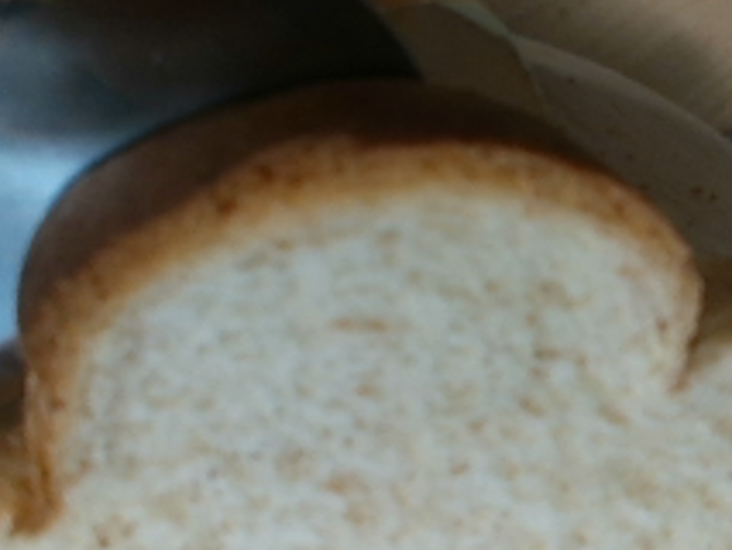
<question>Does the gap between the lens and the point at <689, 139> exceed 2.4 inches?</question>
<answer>Yes</answer>
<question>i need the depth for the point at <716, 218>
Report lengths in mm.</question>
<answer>126 millimetres</answer>
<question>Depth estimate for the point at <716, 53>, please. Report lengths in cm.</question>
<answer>13.6 centimetres</answer>
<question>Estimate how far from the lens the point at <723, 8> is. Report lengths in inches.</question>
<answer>5.3 inches</answer>
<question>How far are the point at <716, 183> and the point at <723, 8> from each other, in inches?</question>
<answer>1.0 inches</answer>
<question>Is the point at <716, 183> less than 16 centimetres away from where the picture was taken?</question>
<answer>Yes</answer>
